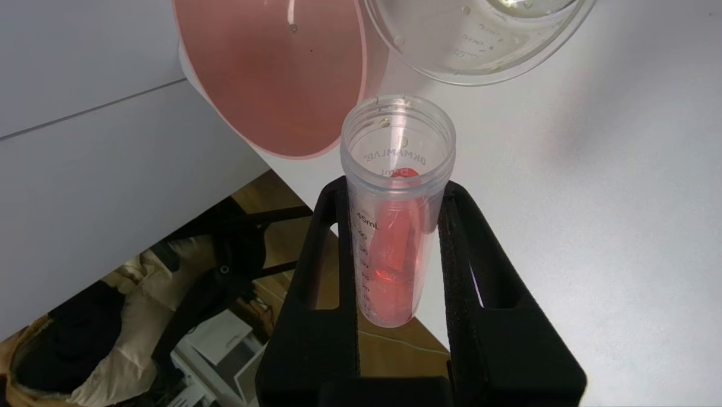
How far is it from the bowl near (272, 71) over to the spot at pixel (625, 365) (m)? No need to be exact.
It's about 0.35 m.
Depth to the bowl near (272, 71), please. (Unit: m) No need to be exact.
The bowl near (272, 71) sits about 0.29 m away.
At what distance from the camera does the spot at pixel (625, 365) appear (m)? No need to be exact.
Close to 0.29 m.
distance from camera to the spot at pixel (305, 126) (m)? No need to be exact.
About 0.28 m from the camera.
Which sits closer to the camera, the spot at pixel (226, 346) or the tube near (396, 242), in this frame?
The tube near (396, 242) is nearer the lens.
